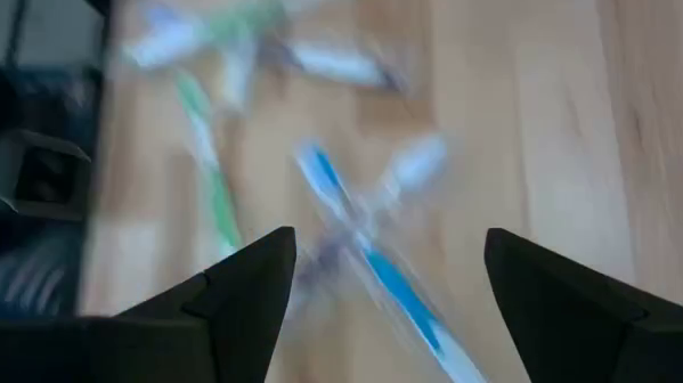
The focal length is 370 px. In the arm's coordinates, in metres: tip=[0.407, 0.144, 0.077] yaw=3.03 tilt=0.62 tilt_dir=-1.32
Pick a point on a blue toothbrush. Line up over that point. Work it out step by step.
Blue toothbrush: at (373, 258)
Where the gripper would land: (417, 250)
Error right in the image ≈ -0.024 m
Error up in the image ≈ -0.004 m
Image right, in the arm's axes = (cos(yaw), sin(yaw)) = (cos(3.03), sin(3.03)) = (-0.994, 0.111)
Image up, in the arm's axes = (-sin(yaw), cos(yaw)) = (-0.111, -0.994)
Move = error right * image right + error up * image up = -0.024 * (-0.994, 0.111) + (-0.004) * (-0.111, -0.994) = (0.024, 0.001) m
Target = tip + move = (0.407, 0.144) + (0.024, 0.001) = (0.431, 0.145) m
Length of the move = sqrt(0.024^2 + 0.001^2) = 0.024 m
Lined up before the move (within 0.02 m)? 0.024 >= 0.02, so no
